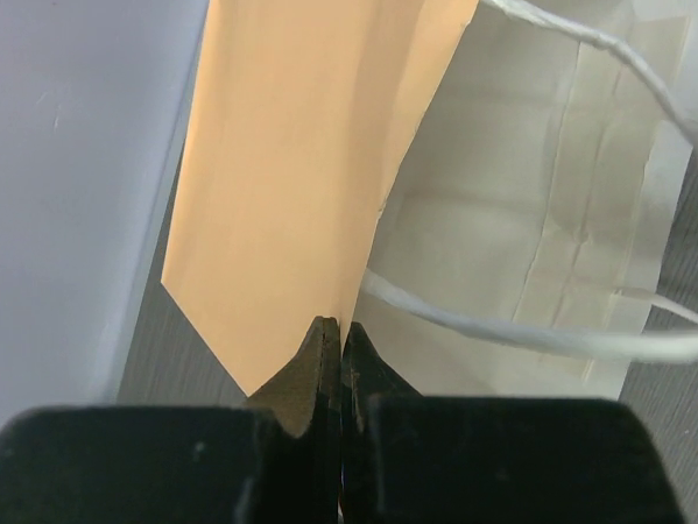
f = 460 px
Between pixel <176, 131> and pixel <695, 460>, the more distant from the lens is pixel <176, 131>.
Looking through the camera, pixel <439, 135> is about 31.7 centimetres away.
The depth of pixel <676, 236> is 27.1 centimetres.
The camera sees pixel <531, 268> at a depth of 29.9 centimetres.
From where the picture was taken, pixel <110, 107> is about 42.8 centimetres away.
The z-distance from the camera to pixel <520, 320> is 30.2 centimetres.
